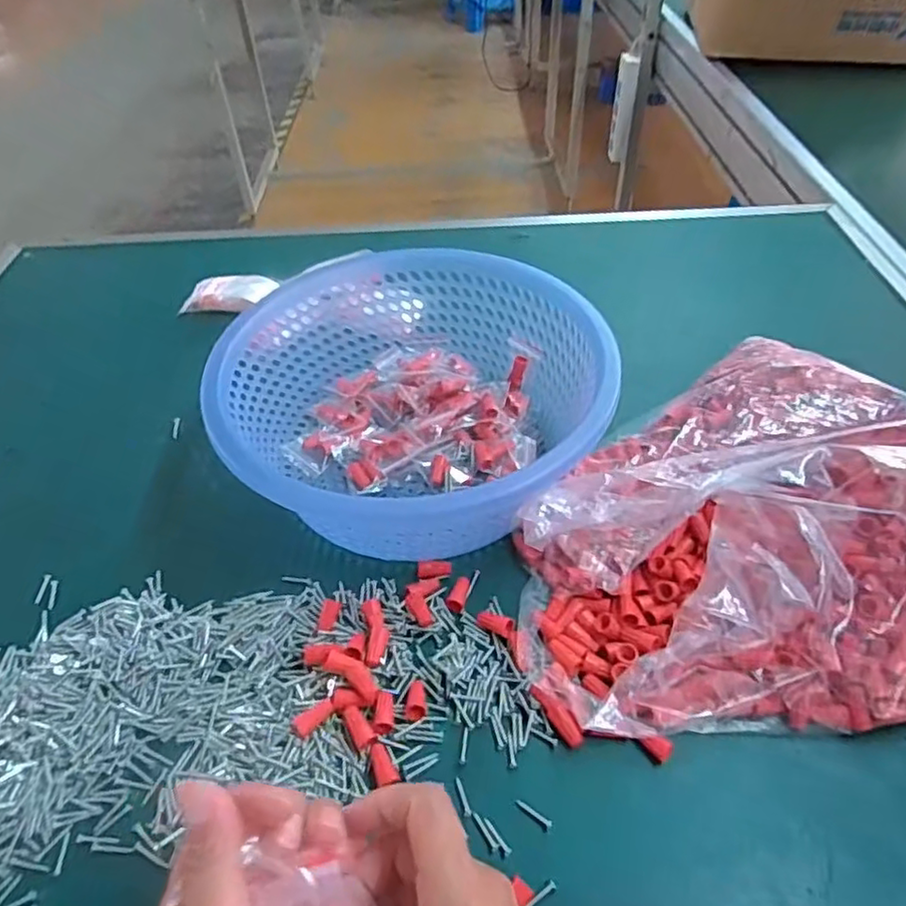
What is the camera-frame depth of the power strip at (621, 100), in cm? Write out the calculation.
Edge pixels: (631, 51), (615, 164)
Real span parallel to the image plane ≈ 26.7 cm
Span in the image = √((631 − 615)² + (164 − 51)²) = 114 px
Focal length ≈ 640 px
Distance from the camera = focal length × real span / span in the image = 640 × 26.7 / 114 = 149.9 cm
